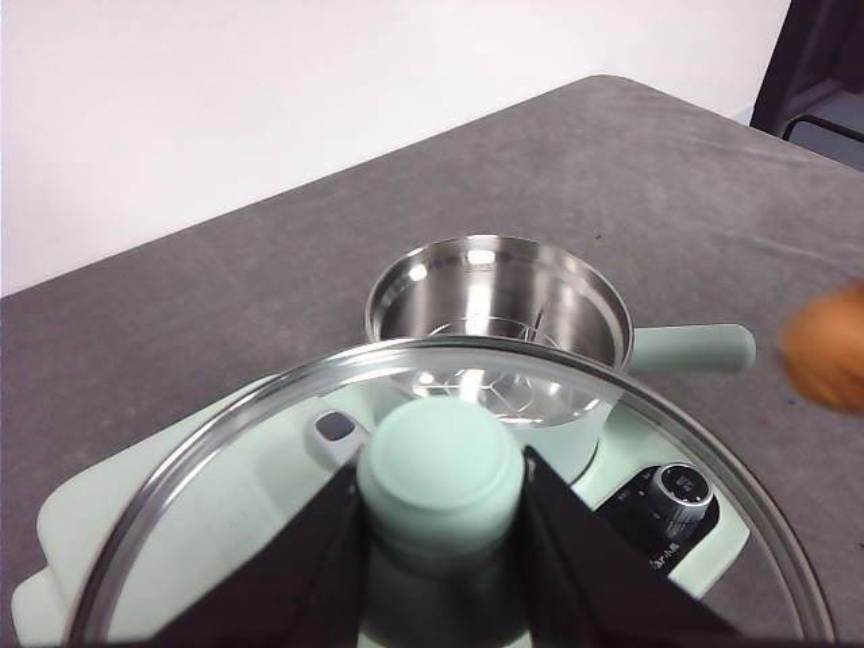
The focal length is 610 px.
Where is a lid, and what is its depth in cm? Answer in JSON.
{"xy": [689, 516], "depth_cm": 34.8}
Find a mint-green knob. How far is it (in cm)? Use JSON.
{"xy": [442, 466], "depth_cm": 10.7}
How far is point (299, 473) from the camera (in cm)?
34.6
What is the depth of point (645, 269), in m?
0.624
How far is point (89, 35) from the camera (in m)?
0.510
